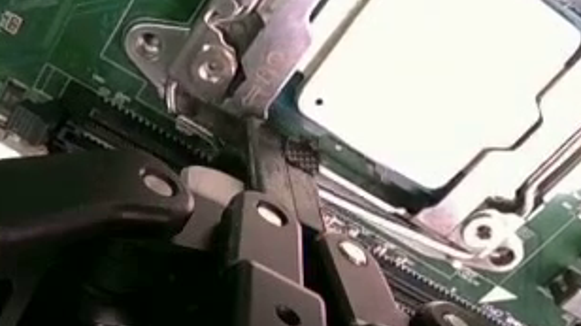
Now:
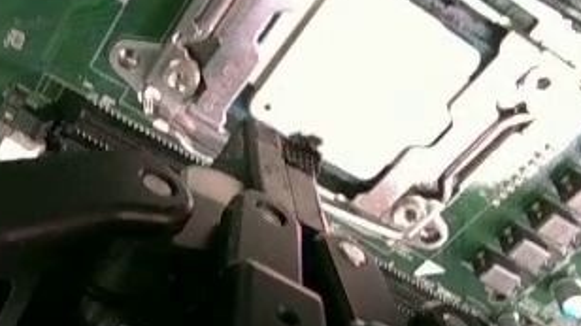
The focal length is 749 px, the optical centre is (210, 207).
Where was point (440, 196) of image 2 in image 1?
[519, 210]
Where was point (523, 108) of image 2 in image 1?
out of view
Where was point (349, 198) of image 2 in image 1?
[412, 213]
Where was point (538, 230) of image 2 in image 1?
out of view
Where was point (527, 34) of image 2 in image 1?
out of view
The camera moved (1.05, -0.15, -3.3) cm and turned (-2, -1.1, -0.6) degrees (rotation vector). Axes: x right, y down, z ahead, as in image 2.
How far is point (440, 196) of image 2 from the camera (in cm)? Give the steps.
Match in image 1: (519, 210)
Lens distortion: small
With the camera's turn undone = (519, 210) rotated by (2, 1.1, 0.6) degrees = (536, 187)
Parallax in x = 536 - 440 = 96 px
Pixels from centre = 536 - 210 = 326 px
Depth = (focal length × move right - pixels from centre × move ahead) / parallax = (749 × 1.05 - 326 × (-3.3)) / 96 = (786.45 - (-1075.8)) / 96 = 1862.25 / 96 = 19.4 cm
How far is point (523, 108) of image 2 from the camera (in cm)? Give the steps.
Match in image 1: out of view, so can't triangulate
Depth ≈ 17.6 cm
